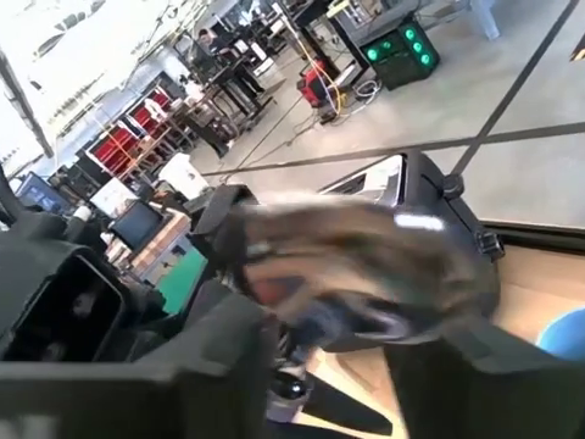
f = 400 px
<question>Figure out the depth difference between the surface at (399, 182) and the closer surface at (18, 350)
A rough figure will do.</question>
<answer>Around 28 cm, I think.</answer>
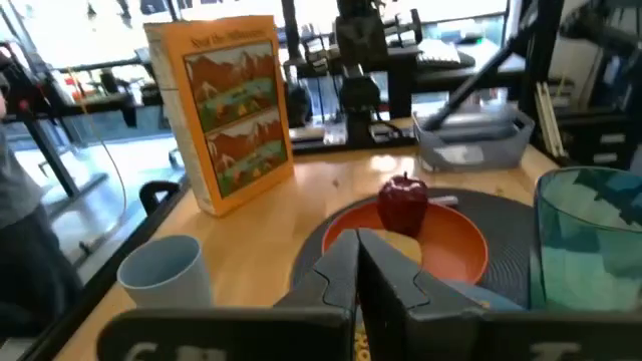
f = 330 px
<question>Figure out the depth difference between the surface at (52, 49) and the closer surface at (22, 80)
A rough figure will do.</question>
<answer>Around 145 cm, I think.</answer>
